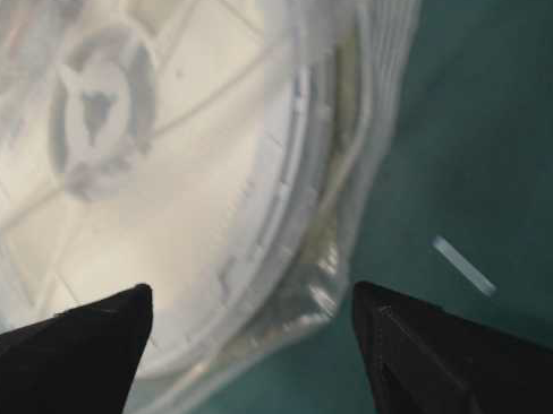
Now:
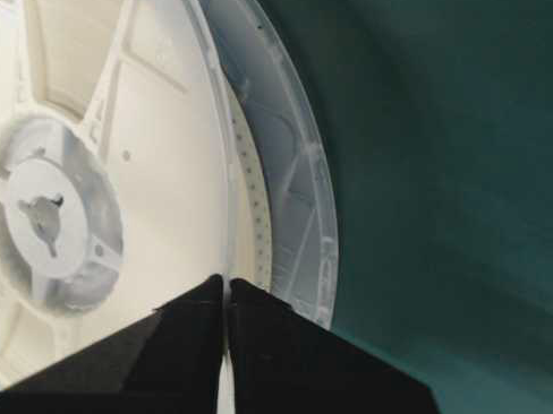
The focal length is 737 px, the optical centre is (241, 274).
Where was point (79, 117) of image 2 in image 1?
moved
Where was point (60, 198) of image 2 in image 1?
moved
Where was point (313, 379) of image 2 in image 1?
on the gripper
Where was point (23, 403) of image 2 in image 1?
on the gripper
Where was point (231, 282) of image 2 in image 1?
moved
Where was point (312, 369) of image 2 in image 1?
on the gripper
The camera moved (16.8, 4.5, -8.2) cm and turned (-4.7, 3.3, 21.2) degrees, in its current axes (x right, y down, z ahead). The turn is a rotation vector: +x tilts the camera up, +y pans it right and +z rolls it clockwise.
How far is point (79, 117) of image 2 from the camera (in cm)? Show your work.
Match in image 1: it moved, so can't triangulate
Depth by eye ≈ 19.7 cm
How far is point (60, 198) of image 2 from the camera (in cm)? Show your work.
Match in image 1: it moved, so can't triangulate
Depth by eye ≈ 20.9 cm
